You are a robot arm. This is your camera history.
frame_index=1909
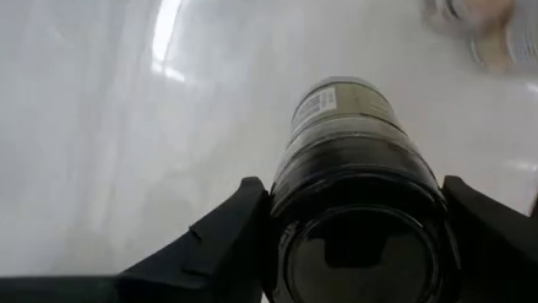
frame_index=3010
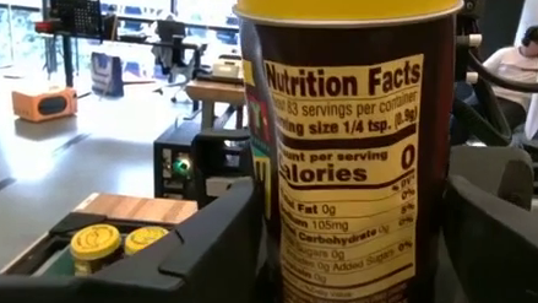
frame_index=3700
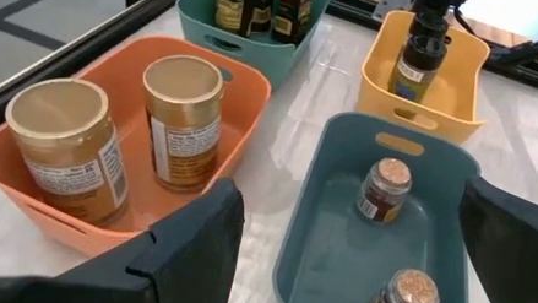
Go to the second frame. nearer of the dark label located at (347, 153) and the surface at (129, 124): the dark label located at (347, 153)
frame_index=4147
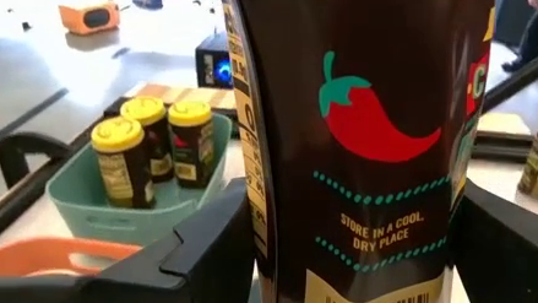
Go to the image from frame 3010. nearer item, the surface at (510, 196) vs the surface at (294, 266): the surface at (294, 266)
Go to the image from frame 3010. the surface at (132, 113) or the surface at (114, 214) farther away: the surface at (132, 113)
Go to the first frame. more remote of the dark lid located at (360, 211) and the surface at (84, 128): the surface at (84, 128)
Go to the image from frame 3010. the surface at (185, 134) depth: 231.3 centimeters
